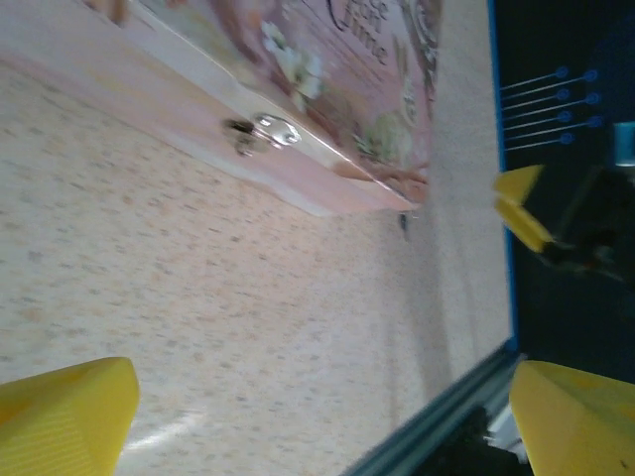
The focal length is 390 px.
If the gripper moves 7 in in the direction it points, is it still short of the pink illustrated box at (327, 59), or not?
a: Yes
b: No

b

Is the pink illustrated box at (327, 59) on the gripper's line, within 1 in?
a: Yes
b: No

b

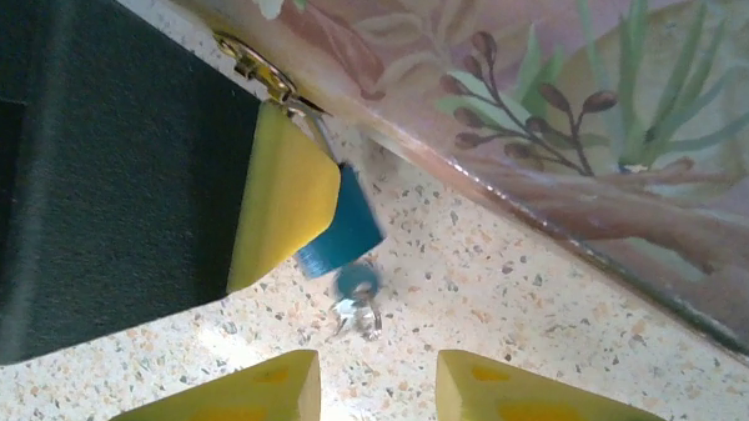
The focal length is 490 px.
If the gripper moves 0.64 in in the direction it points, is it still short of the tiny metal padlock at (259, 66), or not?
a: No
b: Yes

b

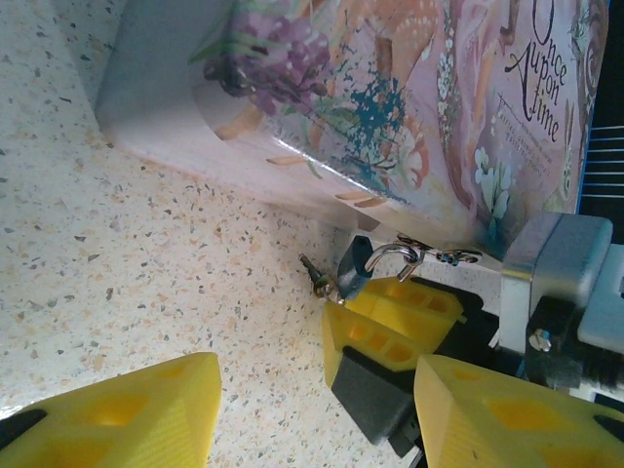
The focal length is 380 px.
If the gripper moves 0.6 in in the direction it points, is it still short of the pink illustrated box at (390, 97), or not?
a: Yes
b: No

a

